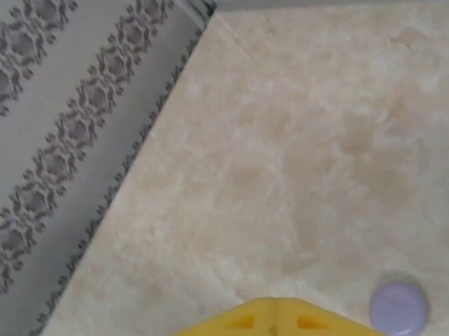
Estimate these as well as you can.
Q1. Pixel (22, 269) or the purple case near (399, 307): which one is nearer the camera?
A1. purple case near (399, 307)

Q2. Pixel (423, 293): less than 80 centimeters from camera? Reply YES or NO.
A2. YES

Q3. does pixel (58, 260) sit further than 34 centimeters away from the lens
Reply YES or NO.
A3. YES

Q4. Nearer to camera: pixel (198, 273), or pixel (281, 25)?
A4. pixel (198, 273)

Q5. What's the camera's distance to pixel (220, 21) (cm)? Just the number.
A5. 77.9

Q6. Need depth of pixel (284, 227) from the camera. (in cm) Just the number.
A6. 52.3

